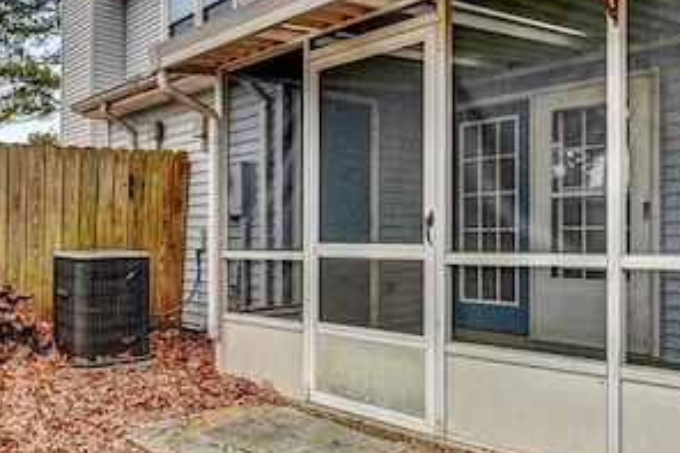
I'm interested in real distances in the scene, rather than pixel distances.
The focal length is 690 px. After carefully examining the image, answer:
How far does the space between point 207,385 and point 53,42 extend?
39.6 feet

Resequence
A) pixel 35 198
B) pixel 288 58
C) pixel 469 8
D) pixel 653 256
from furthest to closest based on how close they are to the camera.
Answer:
pixel 35 198 → pixel 288 58 → pixel 469 8 → pixel 653 256

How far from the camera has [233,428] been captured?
4221 millimetres

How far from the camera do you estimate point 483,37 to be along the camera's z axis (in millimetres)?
3995

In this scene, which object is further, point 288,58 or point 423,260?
point 288,58

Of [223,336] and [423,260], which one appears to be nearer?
[423,260]

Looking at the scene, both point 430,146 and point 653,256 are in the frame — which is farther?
point 430,146

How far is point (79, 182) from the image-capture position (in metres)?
7.17

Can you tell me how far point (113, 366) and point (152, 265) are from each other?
2.06m

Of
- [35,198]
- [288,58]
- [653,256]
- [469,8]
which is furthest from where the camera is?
[35,198]

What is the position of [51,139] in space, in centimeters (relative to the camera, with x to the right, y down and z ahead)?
(-673, -203, 1554)

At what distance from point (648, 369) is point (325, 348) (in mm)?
2141

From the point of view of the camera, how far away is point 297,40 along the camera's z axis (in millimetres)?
4884

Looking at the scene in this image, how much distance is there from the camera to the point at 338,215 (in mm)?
4745

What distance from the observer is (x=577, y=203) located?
3.58 m

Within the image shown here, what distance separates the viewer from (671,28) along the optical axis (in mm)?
3365

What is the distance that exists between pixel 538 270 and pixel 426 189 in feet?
2.72

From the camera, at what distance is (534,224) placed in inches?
147

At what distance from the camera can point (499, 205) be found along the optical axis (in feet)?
12.7

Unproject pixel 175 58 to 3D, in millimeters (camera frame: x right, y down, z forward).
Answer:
(-1317, -1331, 5408)

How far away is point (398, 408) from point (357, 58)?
2.27m

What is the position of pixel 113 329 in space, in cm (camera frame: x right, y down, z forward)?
(-205, 93, 605)

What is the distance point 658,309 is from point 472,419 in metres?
1.16
